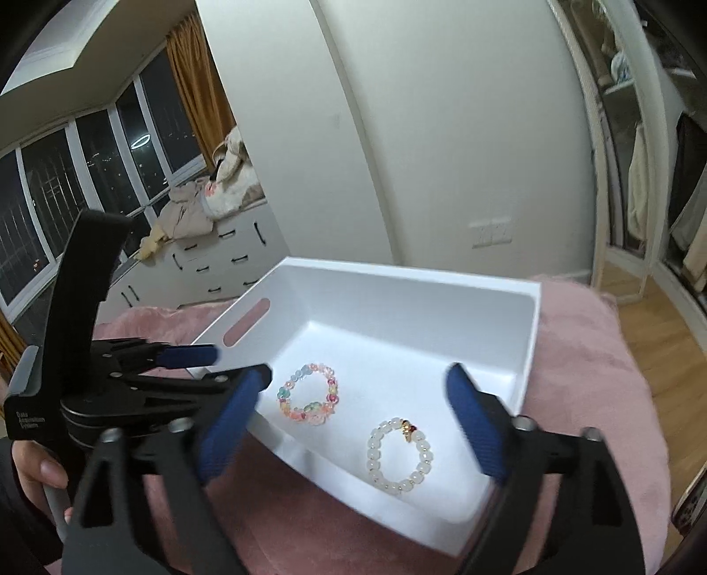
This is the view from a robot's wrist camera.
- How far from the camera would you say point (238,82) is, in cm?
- It's 63 cm away.
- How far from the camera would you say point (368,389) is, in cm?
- It's 27 cm away.
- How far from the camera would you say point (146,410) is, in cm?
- It's 8 cm away.
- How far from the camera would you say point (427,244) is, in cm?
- It's 104 cm away.
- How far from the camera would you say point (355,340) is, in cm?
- It's 33 cm away.
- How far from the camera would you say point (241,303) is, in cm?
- It's 30 cm away.
